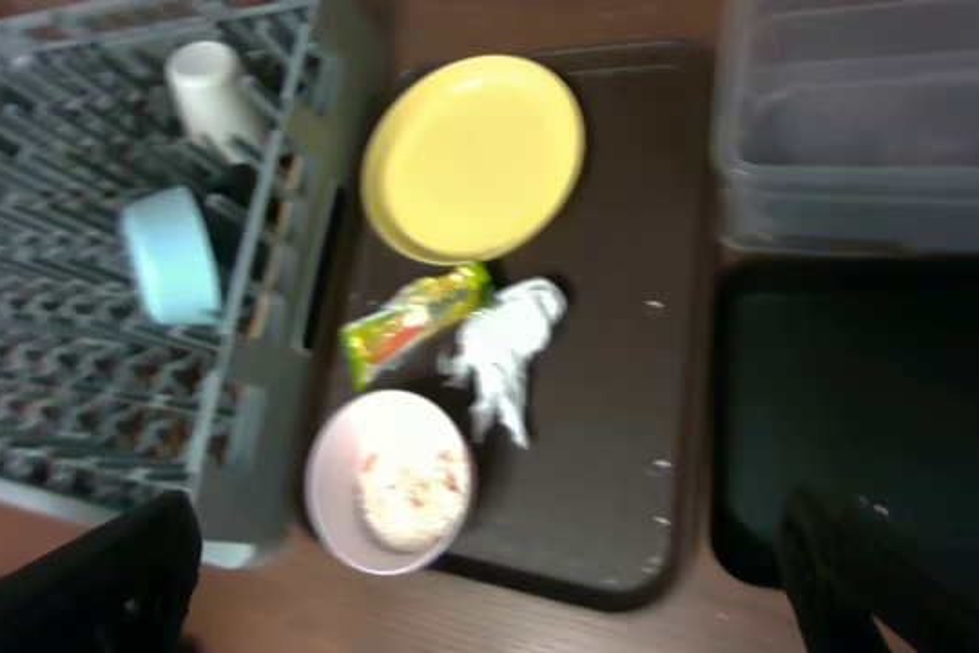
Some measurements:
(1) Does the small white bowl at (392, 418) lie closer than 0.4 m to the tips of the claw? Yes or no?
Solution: Yes
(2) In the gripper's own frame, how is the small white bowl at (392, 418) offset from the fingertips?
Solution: Left: 0.064 m, then down: 0.169 m, then forward: 0.290 m
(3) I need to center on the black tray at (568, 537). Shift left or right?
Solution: Right
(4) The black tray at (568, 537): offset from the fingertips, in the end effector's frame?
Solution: Right: 0.059 m, then down: 0.217 m, then forward: 0.222 m
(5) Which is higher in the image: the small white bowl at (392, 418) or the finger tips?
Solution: The small white bowl at (392, 418)
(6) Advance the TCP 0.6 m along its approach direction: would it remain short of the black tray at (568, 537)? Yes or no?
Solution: No
